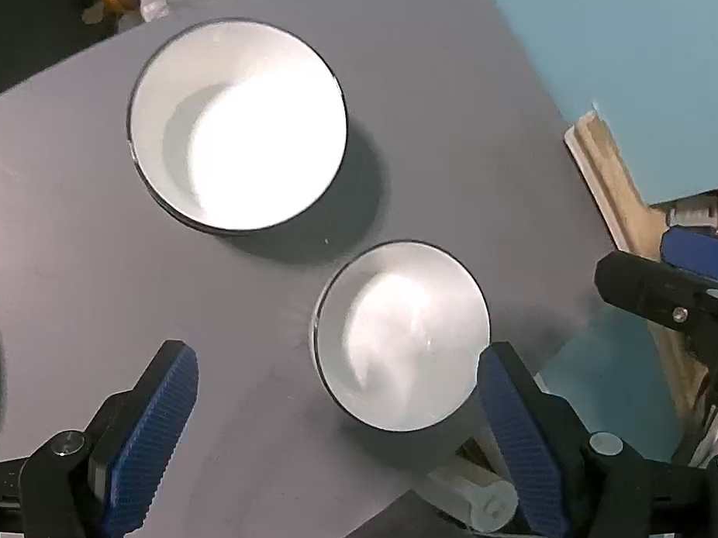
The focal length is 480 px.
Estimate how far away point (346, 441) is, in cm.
28.9
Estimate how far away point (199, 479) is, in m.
0.25
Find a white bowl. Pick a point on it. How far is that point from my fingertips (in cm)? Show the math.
Where the fingertips would meet: at (335, 346), depth ~ 13.1 cm
White bowl: at (236, 127), depth ~ 28.0 cm
Ahead = object depth - fingertip depth = 28.0 - 13.1 = 14.9 cm
Right of the fingertips ~ -6.0 cm
Down from the fingertips ~ -9.2 cm
Straight-line distance = sqrt(ahead**2 + right**2 + down**2) = sqrt(14.9**2 + (-6.0)**2 + (-9.2)**2) = 18.5 cm
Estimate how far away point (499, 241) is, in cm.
35.8
